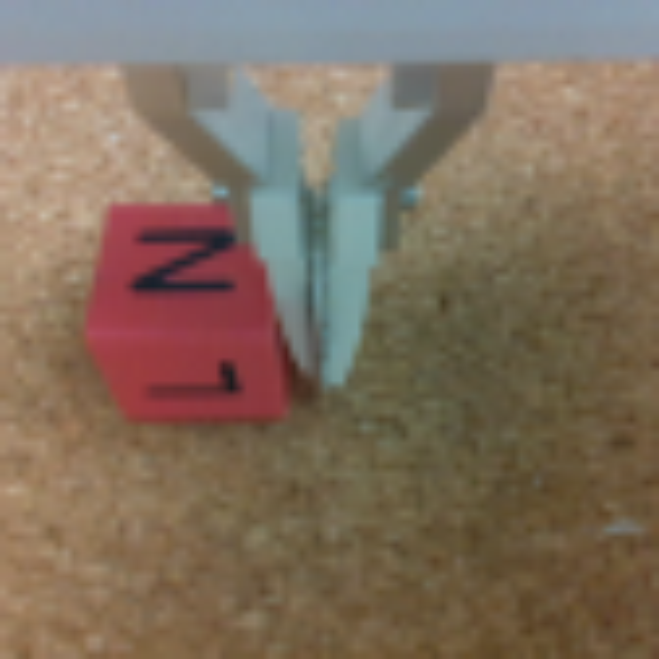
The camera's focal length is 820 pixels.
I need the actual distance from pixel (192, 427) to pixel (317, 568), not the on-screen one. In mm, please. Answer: 42 mm
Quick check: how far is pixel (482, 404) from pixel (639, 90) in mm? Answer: 118 mm
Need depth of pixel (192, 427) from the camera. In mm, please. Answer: 180 mm
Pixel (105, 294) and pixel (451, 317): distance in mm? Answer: 100 mm
